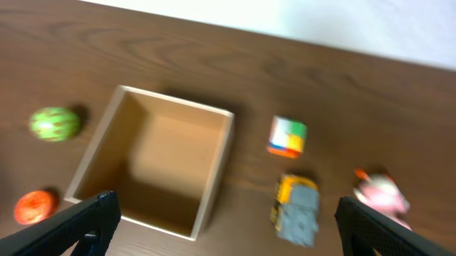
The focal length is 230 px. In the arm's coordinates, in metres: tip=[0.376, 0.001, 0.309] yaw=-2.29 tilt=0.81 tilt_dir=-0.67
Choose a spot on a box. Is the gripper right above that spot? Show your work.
Box: at (152, 159)
Going straight down, the gripper lands at: (234, 217)
Error right in the picture ≈ -0.153 m
Error up in the picture ≈ 0.100 m
Picture right, in the arm's axes = (cos(yaw), sin(yaw)) = (cos(-2.29), sin(-2.29)) = (-0.659, -0.752)
Picture up, in the arm's axes = (-sin(yaw), cos(yaw)) = (0.752, -0.659)
Move = error right * picture right + error up * picture up = -0.153 * (-0.659, -0.752) + 0.100 * (0.752, -0.659) = (0.176, 0.049) m
Goal = tip + move = (0.376, 0.001) + (0.176, 0.049) = (0.552, 0.050) m
Length of the move = sqrt(0.176^2 + 0.049^2) = 0.183 m
Lined up (within 0.02 m)? 0.183 >= 0.02, so no
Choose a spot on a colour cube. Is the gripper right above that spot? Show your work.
Colour cube: at (288, 131)
Going straight down, the gripper lands at: (234, 217)
Error right in the picture ≈ 0.093 m
Error up in the picture ≈ 0.137 m
Picture right, in the arm's axes = (cos(yaw), sin(yaw)) = (cos(-2.29), sin(-2.29)) = (-0.659, -0.752)
Picture up, in the arm's axes = (-sin(yaw), cos(yaw)) = (0.752, -0.659)
Move = error right * picture right + error up * picture up = 0.093 * (-0.659, -0.752) + 0.137 * (0.752, -0.659) = (0.042, -0.160) m
Goal = tip + move = (0.376, 0.001) + (0.042, -0.160) = (0.418, -0.159) m
Length of the move = sqrt(0.042^2 + (-0.160)^2) = 0.165 m
Lined up (within 0.02 m)? 0.165 >= 0.02, so no
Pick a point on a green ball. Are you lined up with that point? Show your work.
Green ball: at (54, 121)
Going straight down, the gripper lands at: (234, 217)
Error right in the picture ≈ -0.316 m
Error up in the picture ≈ 0.153 m
Picture right, in the arm's axes = (cos(yaw), sin(yaw)) = (cos(-2.29), sin(-2.29)) = (-0.659, -0.752)
Picture up, in the arm's axes = (-sin(yaw), cos(yaw)) = (0.752, -0.659)
Move = error right * picture right + error up * picture up = -0.316 * (-0.659, -0.752) + 0.153 * (0.752, -0.659) = (0.323, 0.137) m
Goal = tip + move = (0.376, 0.001) + (0.323, 0.137) = (0.699, 0.138) m
Length of the move = sqrt(0.323^2 + 0.137^2) = 0.351 m
Lined up (within 0.02 m)? 0.351 >= 0.02, so no
